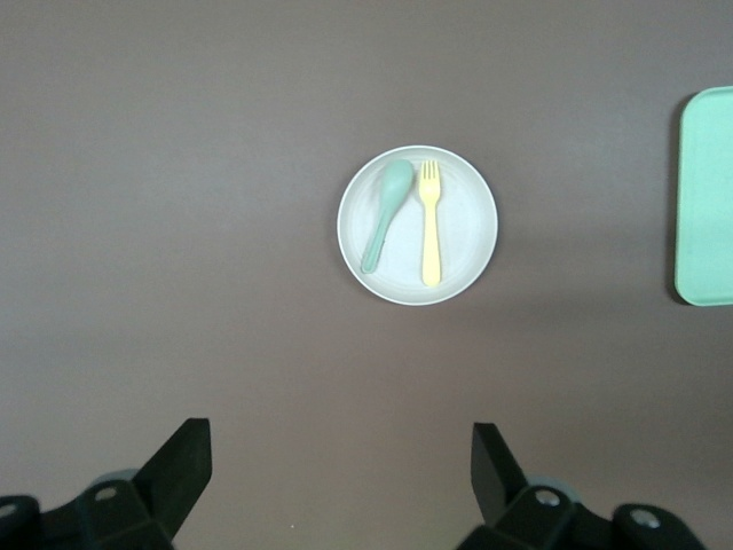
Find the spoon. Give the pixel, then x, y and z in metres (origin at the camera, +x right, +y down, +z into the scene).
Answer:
[384, 217], at (0.018, -0.080, 0.570)

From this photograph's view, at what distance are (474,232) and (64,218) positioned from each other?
1.808 ft

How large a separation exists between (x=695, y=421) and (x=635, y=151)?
37.2cm

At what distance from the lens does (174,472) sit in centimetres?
12.5

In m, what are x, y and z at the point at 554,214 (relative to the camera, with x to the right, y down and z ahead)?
(0.236, -0.083, 0.565)

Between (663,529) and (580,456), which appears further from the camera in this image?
(580,456)

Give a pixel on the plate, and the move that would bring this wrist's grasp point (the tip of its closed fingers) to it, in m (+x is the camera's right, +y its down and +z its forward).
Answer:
(470, 229), offset (0.139, -0.127, 0.408)

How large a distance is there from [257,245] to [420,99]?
0.925 ft

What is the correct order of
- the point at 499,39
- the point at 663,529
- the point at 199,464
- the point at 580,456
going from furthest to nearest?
the point at 580,456
the point at 499,39
the point at 199,464
the point at 663,529

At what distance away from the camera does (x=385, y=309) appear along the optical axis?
1.960 feet

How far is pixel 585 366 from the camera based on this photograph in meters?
0.594

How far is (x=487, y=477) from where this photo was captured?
130 mm

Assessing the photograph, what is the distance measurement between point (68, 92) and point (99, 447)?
0.499m

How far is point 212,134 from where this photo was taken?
0.570 meters

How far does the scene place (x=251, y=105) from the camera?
1.843ft

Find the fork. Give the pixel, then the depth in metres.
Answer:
(432, 224), 0.569 metres

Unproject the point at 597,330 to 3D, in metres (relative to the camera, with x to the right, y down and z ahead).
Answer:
(0.302, 0.067, 0.586)

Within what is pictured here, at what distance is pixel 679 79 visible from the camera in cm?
53.1

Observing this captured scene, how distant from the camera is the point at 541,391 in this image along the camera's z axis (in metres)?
0.603

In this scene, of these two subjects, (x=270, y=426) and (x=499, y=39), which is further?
(x=270, y=426)
